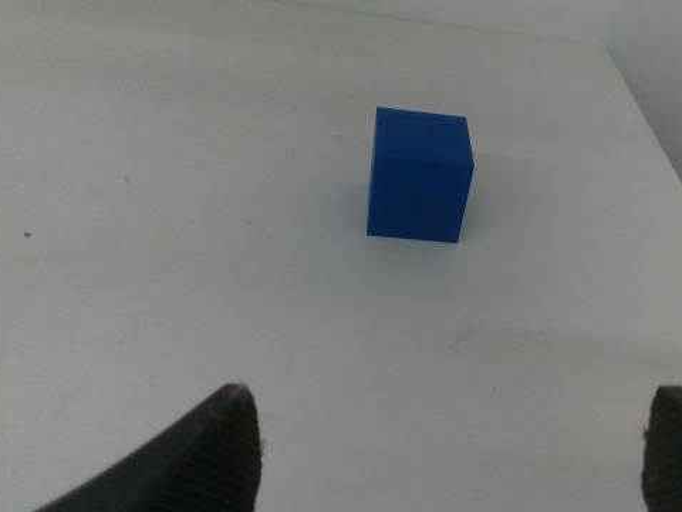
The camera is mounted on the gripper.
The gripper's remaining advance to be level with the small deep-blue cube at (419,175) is 225 mm.
